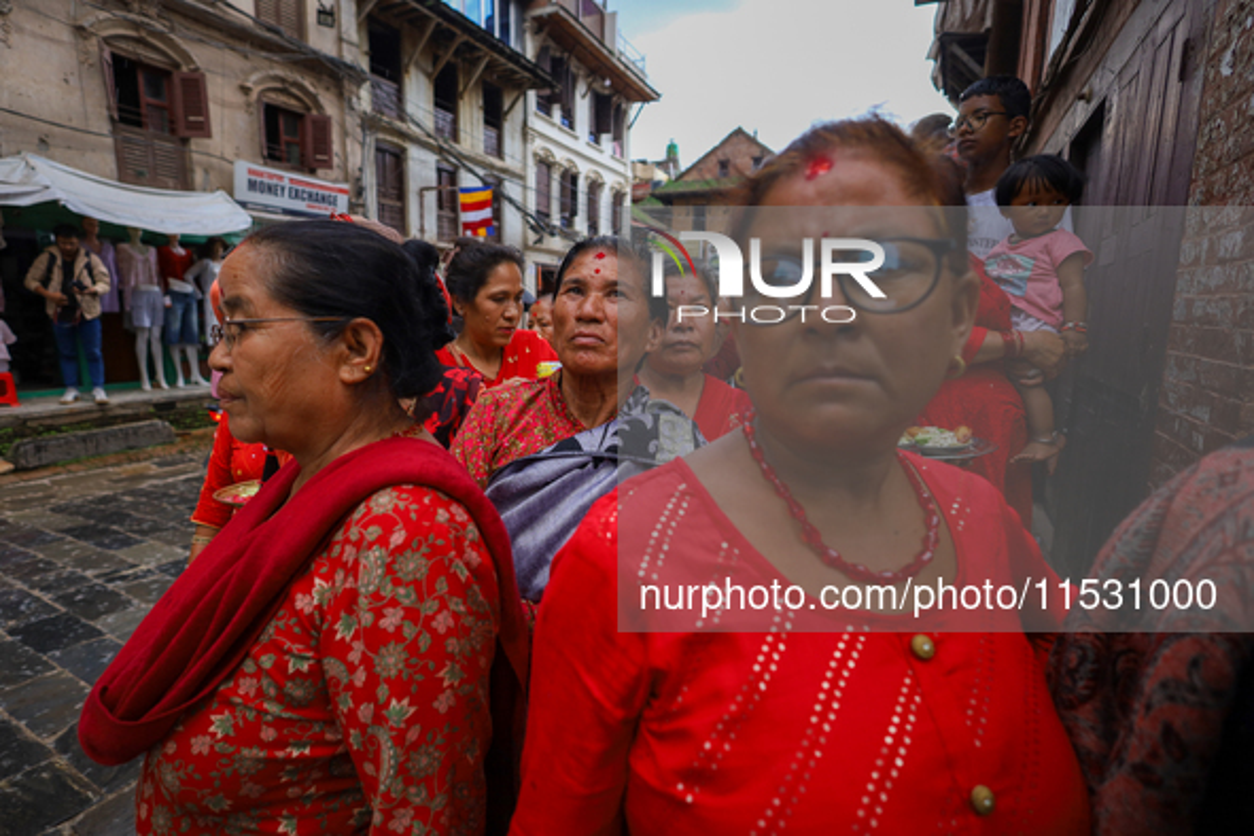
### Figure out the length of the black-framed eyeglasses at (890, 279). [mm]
133 millimeters.

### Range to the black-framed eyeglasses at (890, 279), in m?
0.487 meters.

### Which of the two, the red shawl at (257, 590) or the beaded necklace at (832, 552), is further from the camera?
The red shawl.

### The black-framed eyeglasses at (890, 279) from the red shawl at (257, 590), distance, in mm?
548 millimeters.

